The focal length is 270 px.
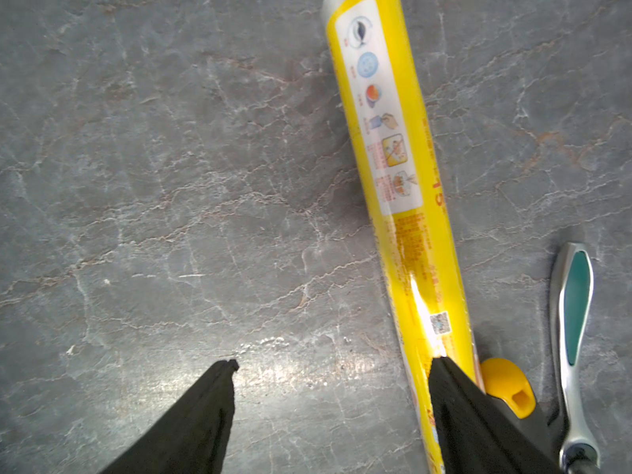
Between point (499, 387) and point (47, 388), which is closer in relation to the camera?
point (499, 387)

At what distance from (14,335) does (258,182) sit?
17.3 cm

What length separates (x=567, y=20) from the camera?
151mm

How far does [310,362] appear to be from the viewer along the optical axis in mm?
174

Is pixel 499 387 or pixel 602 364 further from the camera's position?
pixel 602 364

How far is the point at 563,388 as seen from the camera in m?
0.168

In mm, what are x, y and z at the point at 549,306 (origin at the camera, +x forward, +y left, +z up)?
(164, -151, -42)

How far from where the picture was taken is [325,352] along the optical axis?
17.3 cm

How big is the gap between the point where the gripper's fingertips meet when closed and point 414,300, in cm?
6.0

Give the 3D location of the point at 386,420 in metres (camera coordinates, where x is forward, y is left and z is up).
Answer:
(0.178, -0.047, -0.114)

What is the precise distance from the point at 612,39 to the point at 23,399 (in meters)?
0.422

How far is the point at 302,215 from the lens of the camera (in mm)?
165

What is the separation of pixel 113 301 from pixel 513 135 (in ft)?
0.873

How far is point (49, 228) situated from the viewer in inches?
6.57

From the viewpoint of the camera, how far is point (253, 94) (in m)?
0.158

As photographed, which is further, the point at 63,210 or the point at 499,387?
the point at 63,210

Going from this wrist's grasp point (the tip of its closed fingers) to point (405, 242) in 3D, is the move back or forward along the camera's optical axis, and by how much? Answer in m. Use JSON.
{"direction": "forward", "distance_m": 0.032}

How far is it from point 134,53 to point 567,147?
268 mm

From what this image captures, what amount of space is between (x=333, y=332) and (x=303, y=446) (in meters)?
0.075

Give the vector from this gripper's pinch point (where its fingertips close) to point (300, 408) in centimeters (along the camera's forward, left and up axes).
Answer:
(8.1, 1.5, -5.6)

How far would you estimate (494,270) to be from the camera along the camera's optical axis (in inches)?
6.54

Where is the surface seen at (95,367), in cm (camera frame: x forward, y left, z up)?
(17.6, 13.8, -7.6)

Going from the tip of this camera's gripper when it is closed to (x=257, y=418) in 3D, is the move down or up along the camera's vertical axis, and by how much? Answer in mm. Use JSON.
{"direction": "down", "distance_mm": 62}

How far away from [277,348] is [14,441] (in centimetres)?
17.4

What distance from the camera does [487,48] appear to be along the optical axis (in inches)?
6.04
